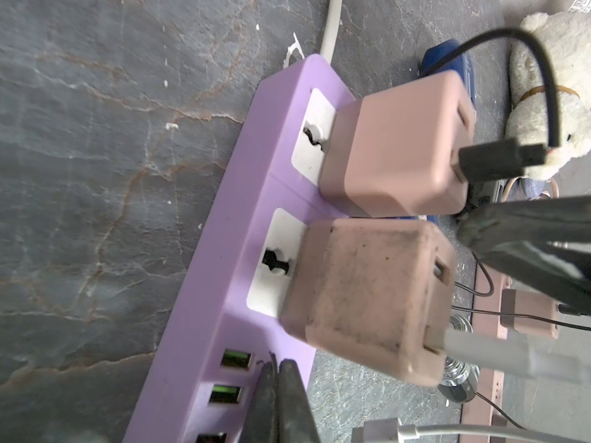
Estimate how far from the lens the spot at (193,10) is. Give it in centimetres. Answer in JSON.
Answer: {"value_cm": 11.0}
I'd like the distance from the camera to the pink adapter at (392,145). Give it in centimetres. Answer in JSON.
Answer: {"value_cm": 9.5}
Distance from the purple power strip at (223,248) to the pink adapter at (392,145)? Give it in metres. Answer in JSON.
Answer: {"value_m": 0.064}
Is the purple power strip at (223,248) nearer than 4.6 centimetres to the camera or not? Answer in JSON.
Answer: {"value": false}
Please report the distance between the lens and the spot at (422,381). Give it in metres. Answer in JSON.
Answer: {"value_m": 0.077}
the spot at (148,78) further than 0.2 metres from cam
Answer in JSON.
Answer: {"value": false}
